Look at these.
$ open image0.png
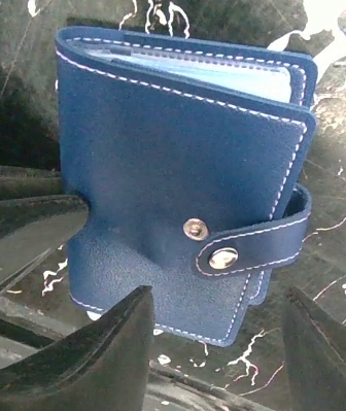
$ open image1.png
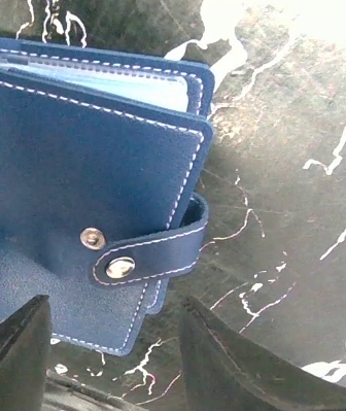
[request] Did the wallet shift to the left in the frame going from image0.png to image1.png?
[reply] yes
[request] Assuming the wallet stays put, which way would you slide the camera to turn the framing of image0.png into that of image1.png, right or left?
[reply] right
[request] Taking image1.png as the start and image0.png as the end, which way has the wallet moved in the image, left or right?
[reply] right
